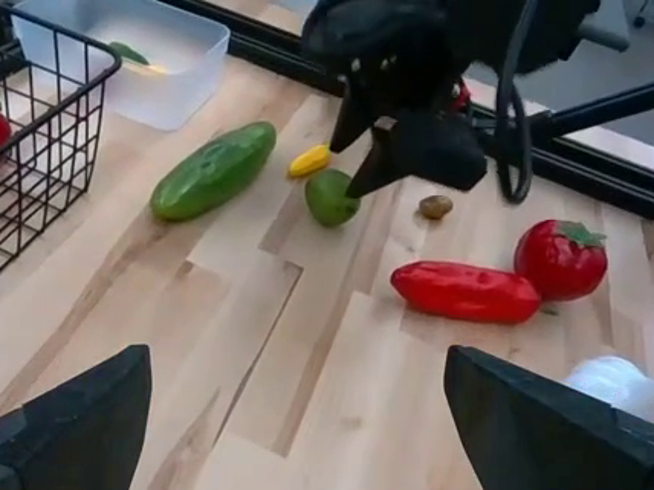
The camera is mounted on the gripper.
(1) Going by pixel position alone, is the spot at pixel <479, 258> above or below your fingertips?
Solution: above
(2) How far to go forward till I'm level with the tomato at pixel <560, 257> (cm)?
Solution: 28.5
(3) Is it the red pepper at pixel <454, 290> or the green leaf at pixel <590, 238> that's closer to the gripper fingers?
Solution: red pepper
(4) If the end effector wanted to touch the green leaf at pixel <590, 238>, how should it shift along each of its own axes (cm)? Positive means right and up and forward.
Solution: (+26.3, -5.1, +29.5)
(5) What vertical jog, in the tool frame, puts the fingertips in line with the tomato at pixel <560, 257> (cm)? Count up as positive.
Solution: -6.3
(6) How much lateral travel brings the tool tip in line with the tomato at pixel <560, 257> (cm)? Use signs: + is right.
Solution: +23.5
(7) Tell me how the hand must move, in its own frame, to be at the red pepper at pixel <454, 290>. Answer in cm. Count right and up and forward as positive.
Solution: (+14.5, -8.6, +26.7)
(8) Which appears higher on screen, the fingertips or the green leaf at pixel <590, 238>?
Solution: the green leaf at pixel <590, 238>
